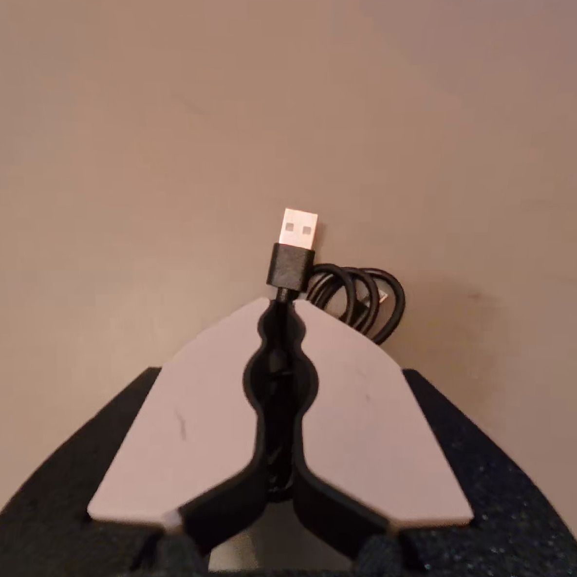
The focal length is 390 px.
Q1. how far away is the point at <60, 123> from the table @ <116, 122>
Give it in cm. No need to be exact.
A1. Close to 2cm.

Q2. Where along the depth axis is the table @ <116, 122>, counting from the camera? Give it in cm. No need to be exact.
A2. The depth is 16cm.

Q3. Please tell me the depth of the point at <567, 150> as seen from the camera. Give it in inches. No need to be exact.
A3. It's 6in away.

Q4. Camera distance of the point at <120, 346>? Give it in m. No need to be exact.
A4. It's about 0.15m away.

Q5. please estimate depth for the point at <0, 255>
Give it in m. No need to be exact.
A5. Roughly 0.15m.

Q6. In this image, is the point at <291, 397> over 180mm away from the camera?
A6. No

